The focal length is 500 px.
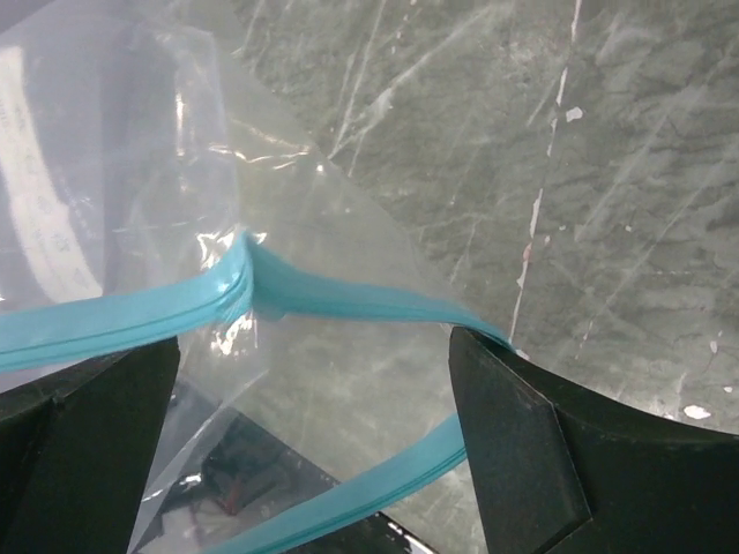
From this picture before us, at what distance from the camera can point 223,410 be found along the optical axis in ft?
1.45

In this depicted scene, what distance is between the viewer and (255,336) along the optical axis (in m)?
0.42

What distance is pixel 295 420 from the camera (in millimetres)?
386

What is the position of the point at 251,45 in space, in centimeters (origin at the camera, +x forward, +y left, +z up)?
(40.9, 9.9, 19.3)

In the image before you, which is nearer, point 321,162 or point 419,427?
point 419,427

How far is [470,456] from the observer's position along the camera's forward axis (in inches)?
5.13

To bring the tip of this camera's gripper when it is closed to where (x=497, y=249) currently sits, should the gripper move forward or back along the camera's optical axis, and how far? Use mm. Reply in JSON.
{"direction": "forward", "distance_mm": 125}

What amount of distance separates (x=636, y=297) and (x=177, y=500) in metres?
0.37

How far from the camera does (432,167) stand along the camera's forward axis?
298 millimetres

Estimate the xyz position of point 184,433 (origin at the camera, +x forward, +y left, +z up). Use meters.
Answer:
(0.423, 0.161, -0.136)

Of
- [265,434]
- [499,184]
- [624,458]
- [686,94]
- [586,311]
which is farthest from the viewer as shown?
[265,434]

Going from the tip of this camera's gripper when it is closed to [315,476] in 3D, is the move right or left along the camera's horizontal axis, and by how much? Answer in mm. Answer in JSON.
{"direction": "left", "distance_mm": 24}

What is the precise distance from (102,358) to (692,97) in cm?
24.0

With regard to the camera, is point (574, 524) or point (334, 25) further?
point (334, 25)

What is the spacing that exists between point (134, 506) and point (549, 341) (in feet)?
0.67

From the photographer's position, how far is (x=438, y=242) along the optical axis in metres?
0.30

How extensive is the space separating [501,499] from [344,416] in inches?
9.95

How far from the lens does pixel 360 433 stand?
341 millimetres

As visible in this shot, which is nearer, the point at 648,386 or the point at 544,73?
the point at 648,386

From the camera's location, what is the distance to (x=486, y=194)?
10.89 inches

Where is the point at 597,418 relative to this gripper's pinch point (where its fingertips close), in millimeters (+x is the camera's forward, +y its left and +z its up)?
(-68, -52, -4)

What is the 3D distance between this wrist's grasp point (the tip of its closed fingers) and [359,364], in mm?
196

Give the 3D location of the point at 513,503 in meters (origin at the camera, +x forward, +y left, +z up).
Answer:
(0.101, -0.028, -0.045)

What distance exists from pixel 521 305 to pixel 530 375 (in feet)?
0.55

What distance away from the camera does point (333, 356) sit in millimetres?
357

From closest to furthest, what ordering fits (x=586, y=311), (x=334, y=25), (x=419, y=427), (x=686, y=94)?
(x=686, y=94) < (x=586, y=311) < (x=419, y=427) < (x=334, y=25)

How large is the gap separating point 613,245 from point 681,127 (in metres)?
0.06
